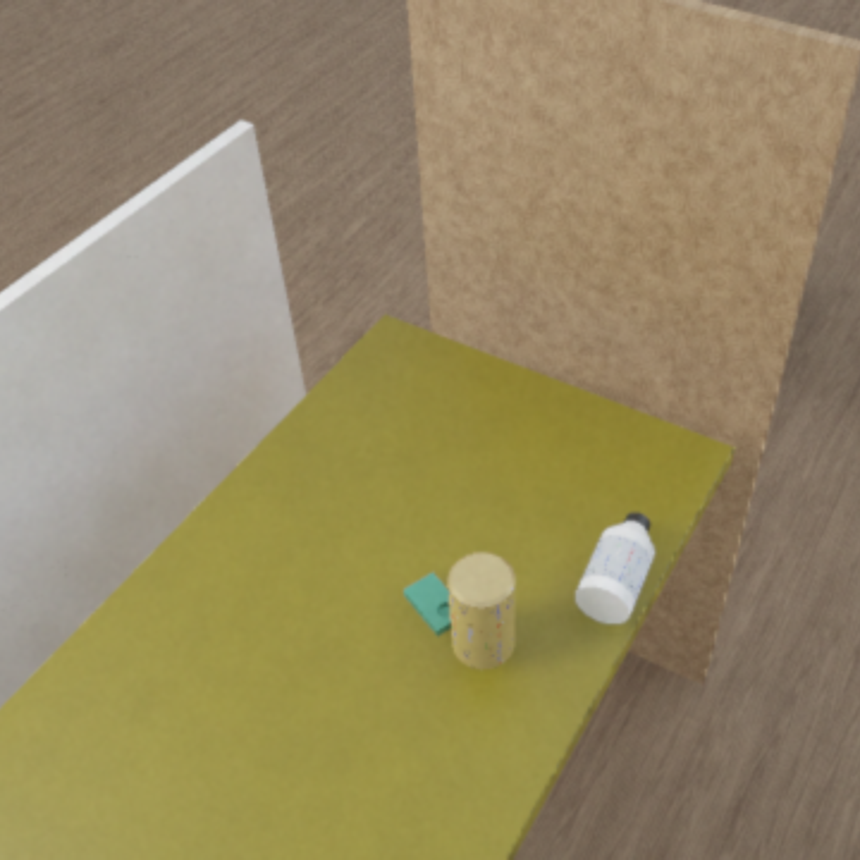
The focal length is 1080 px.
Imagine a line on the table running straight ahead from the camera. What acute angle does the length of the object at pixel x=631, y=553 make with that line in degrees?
Approx. 29°
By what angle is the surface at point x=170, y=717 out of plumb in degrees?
Approx. 90°
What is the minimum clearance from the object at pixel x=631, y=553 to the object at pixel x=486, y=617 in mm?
Approx. 73 mm
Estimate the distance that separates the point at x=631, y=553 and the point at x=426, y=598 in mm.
Approx. 229 mm
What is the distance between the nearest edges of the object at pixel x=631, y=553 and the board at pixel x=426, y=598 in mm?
Approx. 117 mm
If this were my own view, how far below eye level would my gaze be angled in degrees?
Approx. 46°
